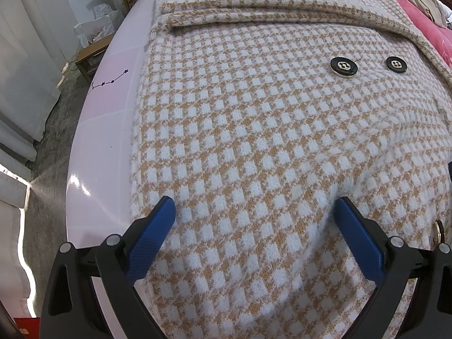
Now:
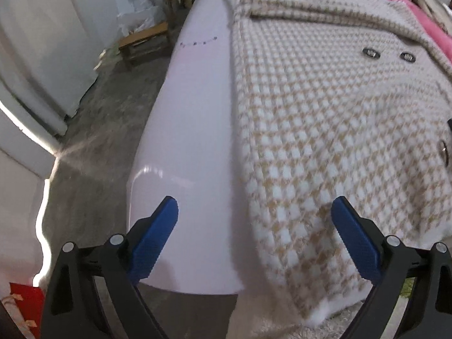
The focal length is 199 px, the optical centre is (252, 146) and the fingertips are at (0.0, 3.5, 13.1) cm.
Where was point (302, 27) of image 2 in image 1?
[241, 33]
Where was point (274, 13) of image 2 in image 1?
[202, 19]
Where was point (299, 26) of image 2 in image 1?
[238, 33]
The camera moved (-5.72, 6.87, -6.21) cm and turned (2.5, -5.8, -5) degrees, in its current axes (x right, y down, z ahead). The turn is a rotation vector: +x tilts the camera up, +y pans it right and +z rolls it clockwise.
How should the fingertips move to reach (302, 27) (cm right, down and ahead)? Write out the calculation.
Same point in image 1: (241, 33)
Lens distortion: too large to triangulate
Depth by eye ≈ 25.3 cm
Right of the camera ≈ 7.5 cm
Down from the camera ≈ -18.0 cm
From the fingertips = (right, down, depth) − fingertips = (7.5, -18.0, 25.3) − (0.0, 3.5, 13.1) = (7.5, -21.5, 12.2) cm
Between the fingers? no
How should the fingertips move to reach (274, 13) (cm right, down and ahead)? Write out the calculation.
Same point in image 1: (202, 19)
Lens distortion: too large to triangulate
Depth by eye ≈ 25.1 cm
Right of the camera ≈ 3.4 cm
Down from the camera ≈ -20.2 cm
From the fingertips = (right, down, depth) − fingertips = (3.4, -20.2, 25.1) − (0.0, 3.5, 13.1) = (3.4, -23.7, 12.0) cm
Between the fingers? no
